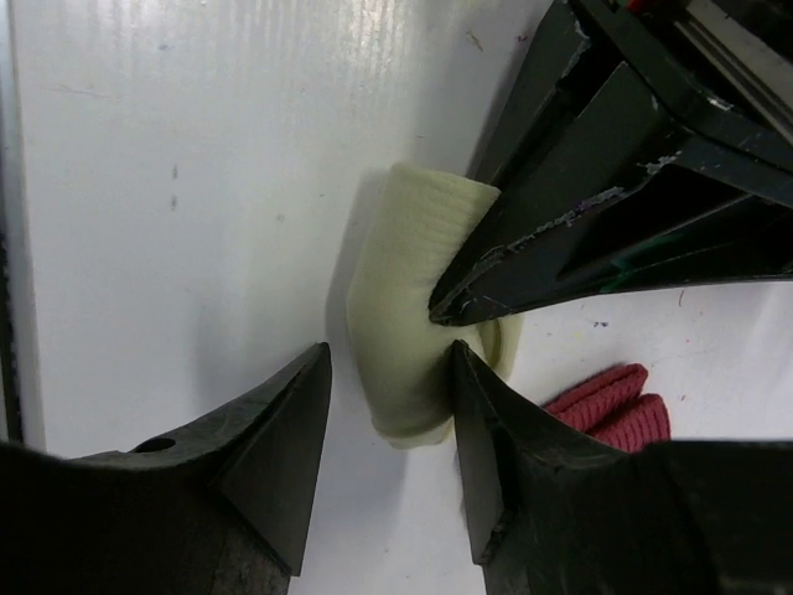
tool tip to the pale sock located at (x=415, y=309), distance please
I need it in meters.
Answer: approx 0.023 m
